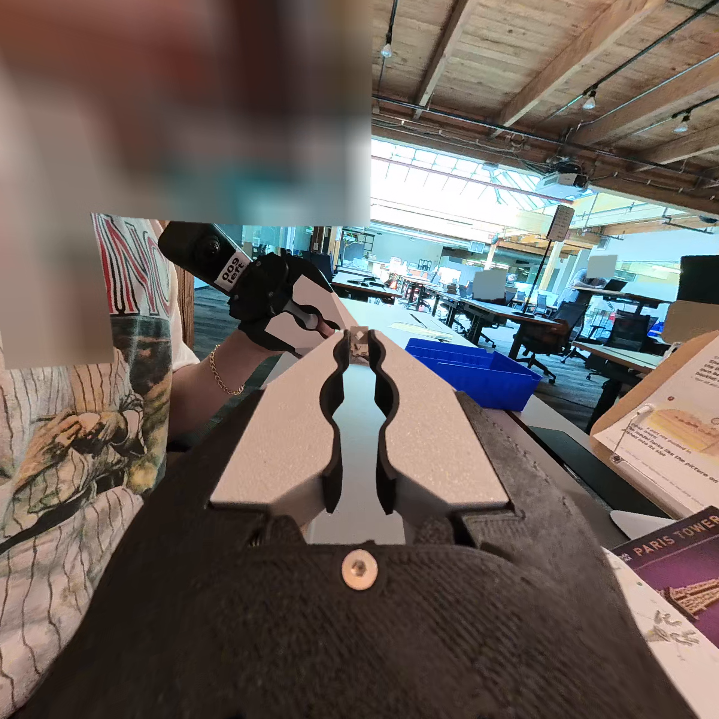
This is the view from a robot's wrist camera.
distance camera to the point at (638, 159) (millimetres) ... 4427
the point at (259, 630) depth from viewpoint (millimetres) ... 43
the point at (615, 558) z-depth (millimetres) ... 292
